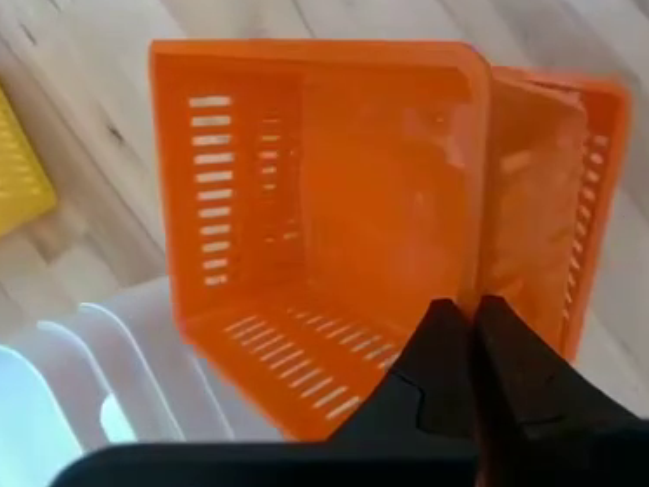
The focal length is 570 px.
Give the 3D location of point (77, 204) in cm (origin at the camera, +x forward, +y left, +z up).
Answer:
(36.5, 15.1, 2.4)

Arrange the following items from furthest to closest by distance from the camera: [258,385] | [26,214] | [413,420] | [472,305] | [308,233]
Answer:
[26,214], [308,233], [258,385], [472,305], [413,420]

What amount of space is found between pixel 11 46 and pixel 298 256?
0.247 metres

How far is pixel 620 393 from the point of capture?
0.876 ft

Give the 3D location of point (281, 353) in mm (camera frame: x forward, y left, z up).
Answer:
(204, 15, -39)

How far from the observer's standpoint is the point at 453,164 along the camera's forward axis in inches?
6.79

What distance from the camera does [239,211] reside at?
0.224 meters

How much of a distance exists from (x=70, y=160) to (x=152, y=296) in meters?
0.122

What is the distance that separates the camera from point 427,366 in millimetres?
75

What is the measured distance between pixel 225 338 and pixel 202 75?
0.095m

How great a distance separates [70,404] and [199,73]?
13.9 cm

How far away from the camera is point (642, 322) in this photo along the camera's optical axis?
0.844 feet

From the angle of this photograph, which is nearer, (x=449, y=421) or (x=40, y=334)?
(x=449, y=421)

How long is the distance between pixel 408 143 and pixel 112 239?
23.6cm

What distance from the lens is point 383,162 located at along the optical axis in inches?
7.73

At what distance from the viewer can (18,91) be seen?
1.191 feet

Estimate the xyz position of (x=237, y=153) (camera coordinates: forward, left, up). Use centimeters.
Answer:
(21.8, 3.2, 3.4)

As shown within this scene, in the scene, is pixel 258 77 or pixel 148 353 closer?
pixel 258 77

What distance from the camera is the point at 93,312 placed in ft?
0.872

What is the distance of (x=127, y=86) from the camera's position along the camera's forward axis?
33.5 cm

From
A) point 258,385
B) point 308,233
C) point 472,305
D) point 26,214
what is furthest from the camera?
point 26,214

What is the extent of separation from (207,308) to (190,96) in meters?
0.081

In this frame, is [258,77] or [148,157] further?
[148,157]
